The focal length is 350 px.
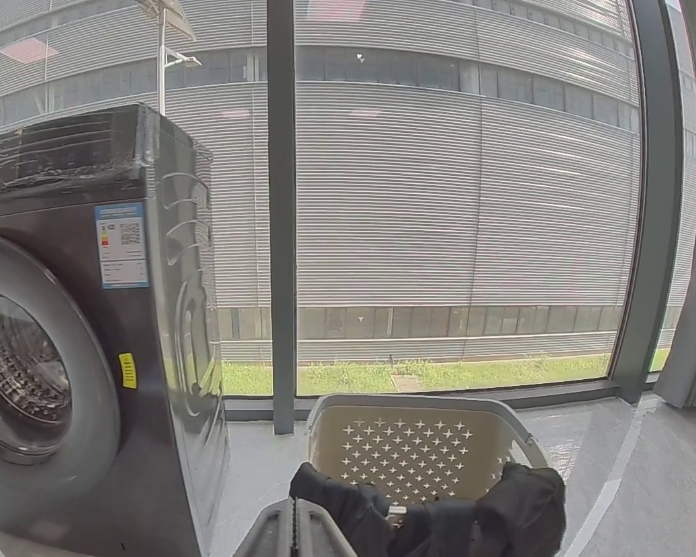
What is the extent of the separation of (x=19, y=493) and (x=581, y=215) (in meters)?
1.858

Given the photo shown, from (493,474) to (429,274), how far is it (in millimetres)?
693

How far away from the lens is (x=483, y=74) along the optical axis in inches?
41.99

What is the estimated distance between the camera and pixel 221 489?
0.727 m

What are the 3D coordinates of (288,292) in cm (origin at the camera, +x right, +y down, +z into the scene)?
(-16.2, 3.9, 94.4)

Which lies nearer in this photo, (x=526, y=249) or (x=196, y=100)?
(x=196, y=100)

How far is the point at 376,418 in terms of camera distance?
64.5 centimetres

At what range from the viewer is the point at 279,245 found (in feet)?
3.004

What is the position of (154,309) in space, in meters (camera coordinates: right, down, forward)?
(-0.249, 0.037, 0.405)

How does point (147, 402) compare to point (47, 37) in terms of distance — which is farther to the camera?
point (47, 37)

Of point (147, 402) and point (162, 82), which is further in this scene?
point (162, 82)

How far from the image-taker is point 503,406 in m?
0.617

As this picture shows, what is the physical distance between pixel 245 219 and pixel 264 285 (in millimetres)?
212

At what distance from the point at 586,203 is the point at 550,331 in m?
0.510

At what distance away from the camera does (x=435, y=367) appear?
1.253 m

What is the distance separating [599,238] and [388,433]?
47.44 inches

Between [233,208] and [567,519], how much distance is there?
1.261 m

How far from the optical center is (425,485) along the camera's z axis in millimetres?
668

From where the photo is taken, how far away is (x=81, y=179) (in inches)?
13.64

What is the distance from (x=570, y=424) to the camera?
114.0cm

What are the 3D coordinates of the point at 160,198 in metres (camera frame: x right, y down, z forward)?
(-0.243, -0.111, 0.417)
